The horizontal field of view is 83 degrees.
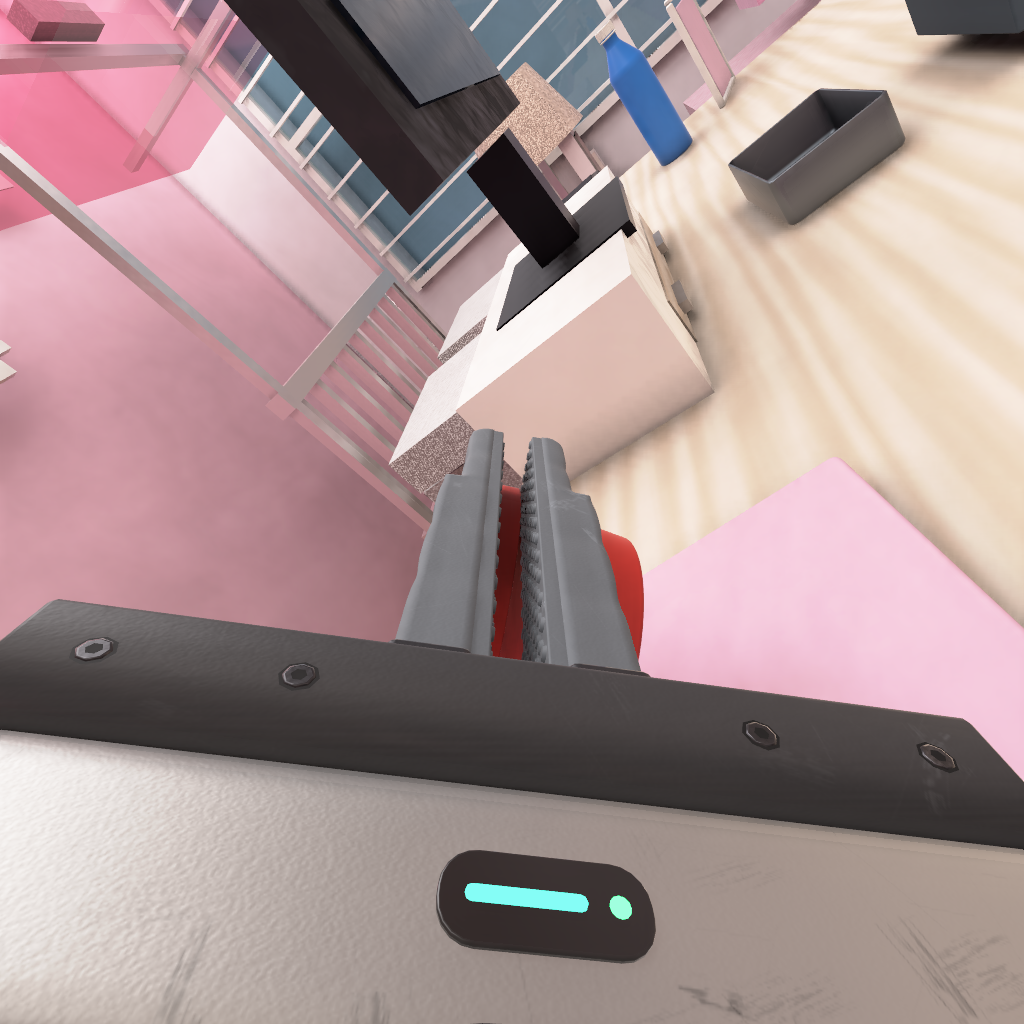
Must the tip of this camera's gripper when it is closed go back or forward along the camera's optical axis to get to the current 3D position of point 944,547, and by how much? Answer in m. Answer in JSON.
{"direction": "forward", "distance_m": 0.052}

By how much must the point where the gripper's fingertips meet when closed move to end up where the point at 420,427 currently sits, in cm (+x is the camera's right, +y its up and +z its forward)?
(-20.8, 17.5, 110.6)

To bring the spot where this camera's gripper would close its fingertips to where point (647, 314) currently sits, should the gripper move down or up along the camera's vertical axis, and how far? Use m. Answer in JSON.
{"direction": "up", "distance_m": 0.132}

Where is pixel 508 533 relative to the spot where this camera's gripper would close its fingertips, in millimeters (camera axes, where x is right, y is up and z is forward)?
(-1, -24, -21)

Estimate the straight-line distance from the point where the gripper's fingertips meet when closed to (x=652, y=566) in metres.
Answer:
0.207

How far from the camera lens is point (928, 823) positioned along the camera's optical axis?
66mm

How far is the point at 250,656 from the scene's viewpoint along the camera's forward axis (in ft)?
0.236

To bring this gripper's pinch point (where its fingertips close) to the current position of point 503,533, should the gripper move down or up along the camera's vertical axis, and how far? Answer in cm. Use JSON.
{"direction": "down", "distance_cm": 2.4}

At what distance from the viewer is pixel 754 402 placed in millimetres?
425

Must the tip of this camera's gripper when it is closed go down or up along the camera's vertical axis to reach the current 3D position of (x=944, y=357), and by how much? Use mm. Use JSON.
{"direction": "up", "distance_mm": 72}

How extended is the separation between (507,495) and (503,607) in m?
0.045

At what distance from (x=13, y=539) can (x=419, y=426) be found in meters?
0.961

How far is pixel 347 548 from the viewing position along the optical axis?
2116 millimetres

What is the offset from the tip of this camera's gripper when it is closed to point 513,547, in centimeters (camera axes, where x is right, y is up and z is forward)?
(0.0, -2.8, -2.5)

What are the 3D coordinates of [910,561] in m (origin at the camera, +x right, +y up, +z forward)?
(0.164, -0.020, 0.239)

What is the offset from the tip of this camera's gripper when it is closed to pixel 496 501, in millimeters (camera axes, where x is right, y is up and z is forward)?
(-4, -14, -57)

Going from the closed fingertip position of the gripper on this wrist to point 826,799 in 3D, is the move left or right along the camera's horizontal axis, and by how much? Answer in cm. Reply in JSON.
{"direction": "right", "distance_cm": 3.6}

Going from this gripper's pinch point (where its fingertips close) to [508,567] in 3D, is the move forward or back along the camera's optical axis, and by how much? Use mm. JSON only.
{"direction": "back", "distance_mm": 29}

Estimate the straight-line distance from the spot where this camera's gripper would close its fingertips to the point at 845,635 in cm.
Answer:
15.5
